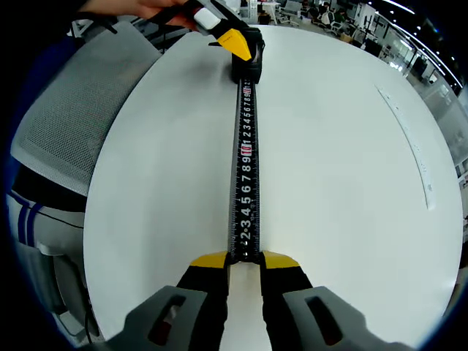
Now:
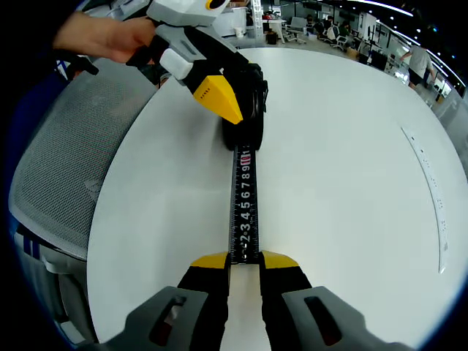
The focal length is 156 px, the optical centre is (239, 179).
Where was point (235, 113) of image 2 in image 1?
[246, 52]
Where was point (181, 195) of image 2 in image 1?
[197, 113]
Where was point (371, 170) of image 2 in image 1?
[348, 107]
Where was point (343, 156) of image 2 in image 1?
[323, 94]
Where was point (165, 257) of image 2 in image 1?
[181, 158]
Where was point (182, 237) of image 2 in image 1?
[198, 139]
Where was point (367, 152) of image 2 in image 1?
[344, 96]
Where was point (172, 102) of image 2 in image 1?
[180, 60]
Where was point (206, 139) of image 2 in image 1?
[215, 79]
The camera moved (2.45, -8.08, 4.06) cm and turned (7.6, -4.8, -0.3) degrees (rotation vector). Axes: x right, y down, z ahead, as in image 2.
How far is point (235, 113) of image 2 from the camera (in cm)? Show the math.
In image 1: (246, 52)
Lens distortion: too large to triangulate
Estimated depth ≈ 12.3 cm
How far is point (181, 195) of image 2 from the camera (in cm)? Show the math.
In image 1: (197, 113)
Lens distortion: too large to triangulate
Estimated depth ≈ 16.3 cm
